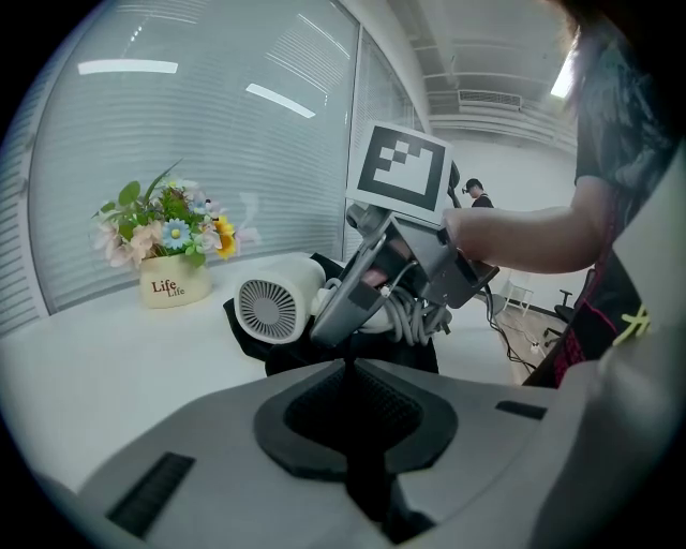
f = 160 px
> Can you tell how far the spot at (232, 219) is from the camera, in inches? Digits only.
15.8
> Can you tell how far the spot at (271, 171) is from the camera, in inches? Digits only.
17.5
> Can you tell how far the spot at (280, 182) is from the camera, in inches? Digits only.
19.1
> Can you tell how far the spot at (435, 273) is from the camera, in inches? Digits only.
4.2
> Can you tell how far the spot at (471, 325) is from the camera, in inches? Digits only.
8.1
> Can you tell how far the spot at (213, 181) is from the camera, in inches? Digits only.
12.8
